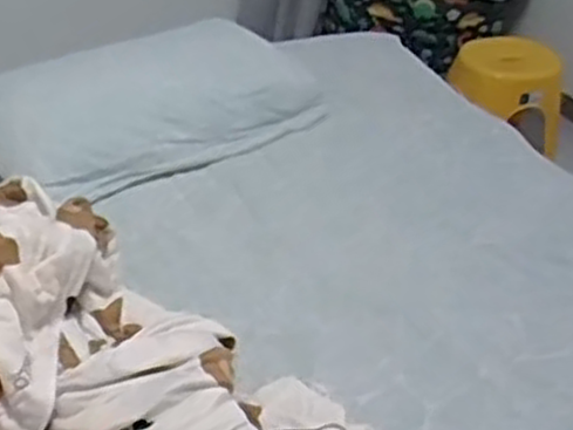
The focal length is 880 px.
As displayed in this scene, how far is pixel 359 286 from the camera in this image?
1.470m

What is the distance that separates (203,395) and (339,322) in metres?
0.323

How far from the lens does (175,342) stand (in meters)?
1.148

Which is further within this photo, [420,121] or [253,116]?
[420,121]

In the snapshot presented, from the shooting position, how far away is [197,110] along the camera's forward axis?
1.688m

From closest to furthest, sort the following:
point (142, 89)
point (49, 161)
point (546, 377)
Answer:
1. point (546, 377)
2. point (49, 161)
3. point (142, 89)

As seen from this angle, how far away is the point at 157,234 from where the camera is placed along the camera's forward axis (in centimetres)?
153.7

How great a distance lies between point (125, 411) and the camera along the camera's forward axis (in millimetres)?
1064

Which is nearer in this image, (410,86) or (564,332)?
(564,332)

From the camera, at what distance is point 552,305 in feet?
4.744

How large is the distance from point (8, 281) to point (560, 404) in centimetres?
77.5

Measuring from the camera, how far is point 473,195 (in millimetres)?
1664

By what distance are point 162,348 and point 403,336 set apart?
382 mm

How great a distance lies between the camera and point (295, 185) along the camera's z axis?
1704 mm

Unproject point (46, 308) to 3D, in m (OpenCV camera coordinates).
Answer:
(-0.315, 0.123, 1.172)

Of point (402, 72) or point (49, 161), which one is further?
point (402, 72)

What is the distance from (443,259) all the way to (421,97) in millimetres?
630

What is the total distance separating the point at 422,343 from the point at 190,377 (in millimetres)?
392

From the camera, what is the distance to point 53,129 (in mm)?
1665

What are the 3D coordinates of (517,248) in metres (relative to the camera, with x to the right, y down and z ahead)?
(0.411, 0.060, 1.547)

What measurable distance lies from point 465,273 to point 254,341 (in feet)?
1.249

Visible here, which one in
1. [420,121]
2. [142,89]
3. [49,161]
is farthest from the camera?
[420,121]

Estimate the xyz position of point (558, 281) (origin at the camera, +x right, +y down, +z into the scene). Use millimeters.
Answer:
(470, 115, 1497)
